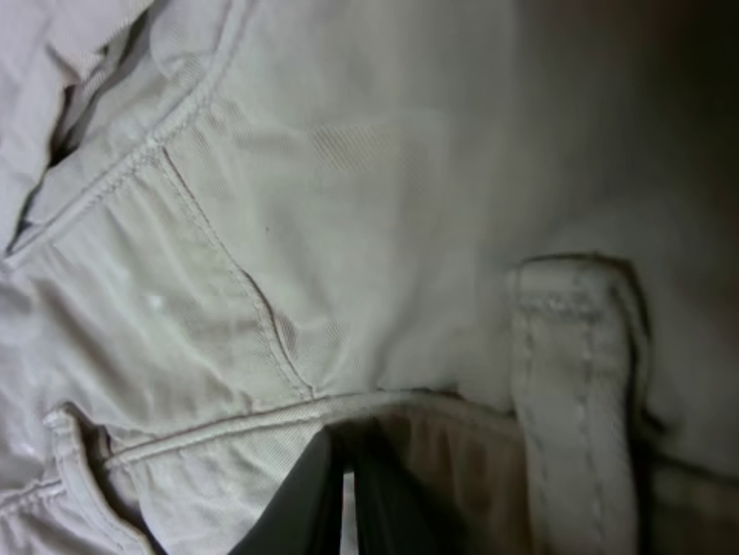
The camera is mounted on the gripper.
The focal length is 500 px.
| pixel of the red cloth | No red cloth in view |
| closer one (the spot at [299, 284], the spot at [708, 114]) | The spot at [708, 114] |
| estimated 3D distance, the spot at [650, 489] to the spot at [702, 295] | 0.030 m |
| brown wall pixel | Not in view |
